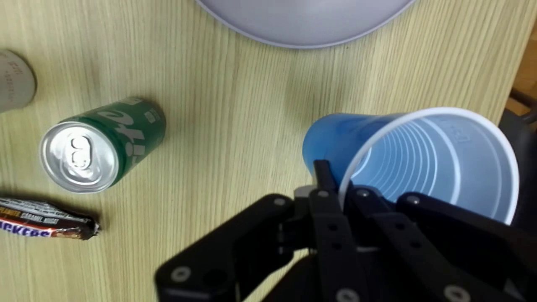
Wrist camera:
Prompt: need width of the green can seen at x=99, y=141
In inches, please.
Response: 2.2 inches

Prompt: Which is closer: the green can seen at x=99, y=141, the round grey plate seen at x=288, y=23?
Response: the green can

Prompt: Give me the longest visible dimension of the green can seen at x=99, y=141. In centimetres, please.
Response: 10.7 centimetres

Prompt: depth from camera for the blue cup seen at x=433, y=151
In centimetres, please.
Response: 18.2 centimetres

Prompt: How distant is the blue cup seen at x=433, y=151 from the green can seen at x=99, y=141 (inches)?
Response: 8.4 inches

